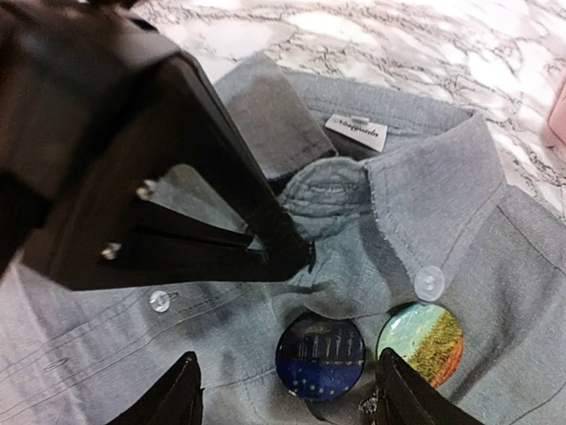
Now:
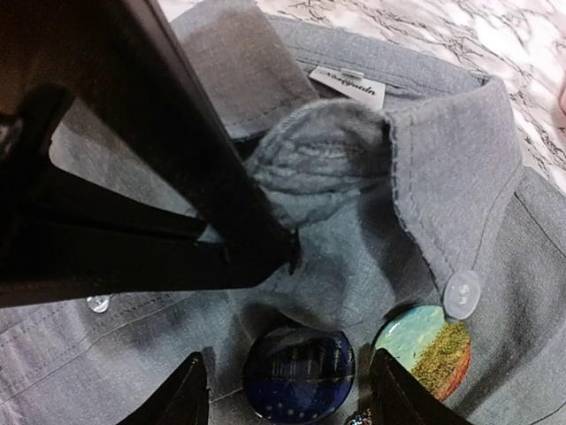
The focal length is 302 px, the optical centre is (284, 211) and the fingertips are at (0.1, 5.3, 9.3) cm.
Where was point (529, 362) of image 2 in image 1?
[512, 350]
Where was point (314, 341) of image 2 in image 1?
[331, 330]
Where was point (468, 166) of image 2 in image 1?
[441, 191]
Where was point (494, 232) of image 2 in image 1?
[469, 241]
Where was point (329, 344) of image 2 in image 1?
[344, 334]
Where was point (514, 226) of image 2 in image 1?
[500, 237]
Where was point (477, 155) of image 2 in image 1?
[450, 182]
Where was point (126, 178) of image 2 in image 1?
[186, 207]
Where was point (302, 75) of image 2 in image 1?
[318, 128]
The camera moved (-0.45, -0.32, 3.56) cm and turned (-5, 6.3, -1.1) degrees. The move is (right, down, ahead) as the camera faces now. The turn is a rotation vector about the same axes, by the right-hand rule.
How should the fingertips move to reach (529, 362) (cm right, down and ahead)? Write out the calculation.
In image 1: (512, 350)
Lens distortion: too large to triangulate
Depth by eye ≈ 8.9 cm
Right of the camera ≈ 10.6 cm
Down from the camera ≈ 6.5 cm
From the fingertips = (right, down, depth) - fingertips = (10.6, 6.5, 8.9) - (0.1, 5.3, 9.3) = (10.5, 1.2, -0.4) cm
Between the fingers? no
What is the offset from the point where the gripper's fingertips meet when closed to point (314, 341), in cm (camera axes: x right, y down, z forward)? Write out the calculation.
In image 1: (331, 330)
Lens distortion: small
With the camera's turn undone = (331, 330) rotated by (5, -6.3, 1.1) degrees = (295, 300)
Parallax in y = 300 - 341 = -41 px
Pixels from centre = 300 - 211 = 89 px
Depth = (focal length · move down - pixels from centre · move ahead) / parallax = (302 · (-0.32) - 89 · 3.56) / (-41) = (-96.64 - 316.84) / (-41) = -413.48 / (-41) = 10.1 cm
Right of the camera ≈ 1.1 cm
Down from the camera ≈ 4.7 cm
From the fingertips = (right, down, depth) - fingertips = (1.1, 4.7, 10.1) - (0.1, 5.3, 9.3) = (1.0, -0.6, 0.8) cm
Between the fingers? maybe
